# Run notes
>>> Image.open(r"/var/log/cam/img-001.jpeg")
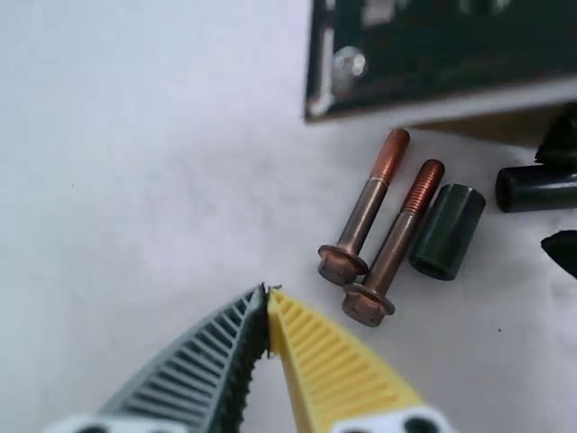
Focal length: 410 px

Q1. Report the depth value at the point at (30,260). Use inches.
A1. It's about 7.4 in away.

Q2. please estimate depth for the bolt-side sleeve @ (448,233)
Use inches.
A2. The depth is 5.7 in.

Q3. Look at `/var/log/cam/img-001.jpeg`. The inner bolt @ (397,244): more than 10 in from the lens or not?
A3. no

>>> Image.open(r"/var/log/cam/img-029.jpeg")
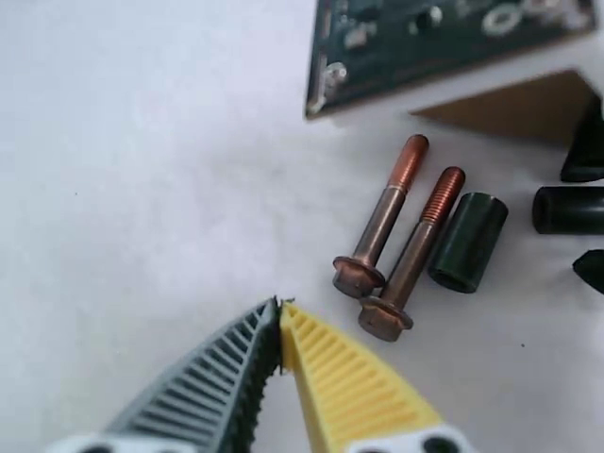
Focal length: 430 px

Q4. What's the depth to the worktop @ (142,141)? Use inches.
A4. I'd say 8.0 in.

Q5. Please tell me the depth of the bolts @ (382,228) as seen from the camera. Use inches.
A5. 6.4 in or so.

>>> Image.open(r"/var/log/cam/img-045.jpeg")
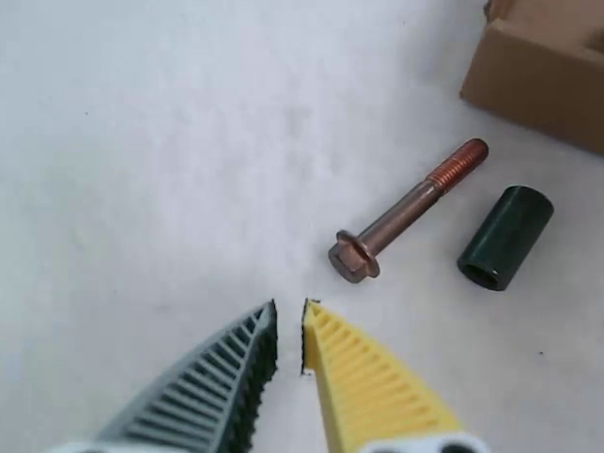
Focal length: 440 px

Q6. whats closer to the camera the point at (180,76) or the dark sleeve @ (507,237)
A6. The dark sleeve @ (507,237) is nearer.

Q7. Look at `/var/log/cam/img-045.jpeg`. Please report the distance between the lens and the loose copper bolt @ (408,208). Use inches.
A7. Looks like 6.1 in.

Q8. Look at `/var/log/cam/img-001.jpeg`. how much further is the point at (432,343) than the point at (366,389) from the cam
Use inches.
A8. That's about 2.4 in.

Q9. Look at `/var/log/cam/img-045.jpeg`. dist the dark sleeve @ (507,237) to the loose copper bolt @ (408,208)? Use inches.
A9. Roughly 1.3 in.

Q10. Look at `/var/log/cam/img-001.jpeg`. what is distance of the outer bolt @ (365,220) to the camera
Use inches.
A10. The depth is 6.4 in.

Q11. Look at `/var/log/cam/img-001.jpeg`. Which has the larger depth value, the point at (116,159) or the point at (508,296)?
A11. The point at (116,159) is farther.

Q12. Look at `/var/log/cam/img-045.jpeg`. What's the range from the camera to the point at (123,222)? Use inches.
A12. Around 6.6 in.

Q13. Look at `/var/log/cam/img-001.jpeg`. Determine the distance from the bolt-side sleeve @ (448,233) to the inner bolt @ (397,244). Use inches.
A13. It comes to 0.7 in.

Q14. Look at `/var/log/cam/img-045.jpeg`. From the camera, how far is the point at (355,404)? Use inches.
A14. 3.4 in.

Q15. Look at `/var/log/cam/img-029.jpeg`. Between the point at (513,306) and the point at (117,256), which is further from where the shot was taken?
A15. The point at (117,256) is more distant.

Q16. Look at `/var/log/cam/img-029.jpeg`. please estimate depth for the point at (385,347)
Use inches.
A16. About 6.1 in.

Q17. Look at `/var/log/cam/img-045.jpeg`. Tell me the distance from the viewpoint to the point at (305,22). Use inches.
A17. About 7.5 in.

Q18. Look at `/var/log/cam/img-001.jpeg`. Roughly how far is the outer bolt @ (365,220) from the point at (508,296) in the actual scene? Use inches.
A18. I get 2.3 in.

